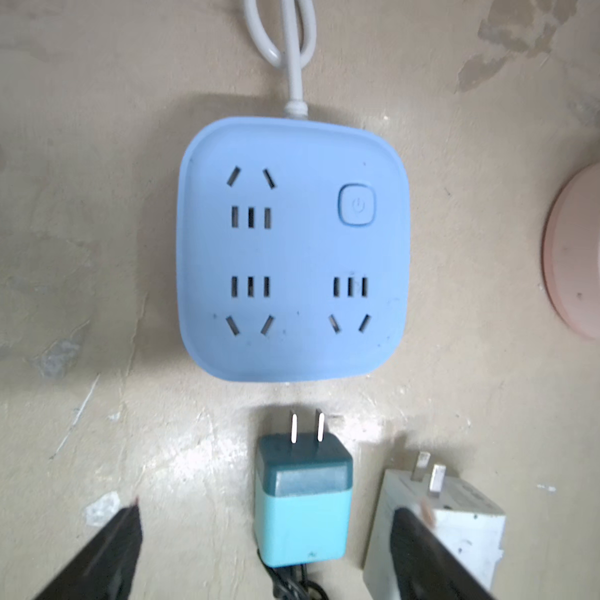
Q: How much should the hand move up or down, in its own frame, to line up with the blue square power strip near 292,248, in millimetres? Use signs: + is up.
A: 45
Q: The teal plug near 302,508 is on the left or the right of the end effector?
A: right
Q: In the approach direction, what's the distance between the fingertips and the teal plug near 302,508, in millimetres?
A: 29
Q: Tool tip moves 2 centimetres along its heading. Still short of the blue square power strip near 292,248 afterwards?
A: Yep.
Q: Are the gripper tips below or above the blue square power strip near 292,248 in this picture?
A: Below.
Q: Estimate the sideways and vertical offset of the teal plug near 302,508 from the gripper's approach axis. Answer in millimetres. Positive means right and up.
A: (14, -59)
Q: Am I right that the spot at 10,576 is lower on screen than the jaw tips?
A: Yep.
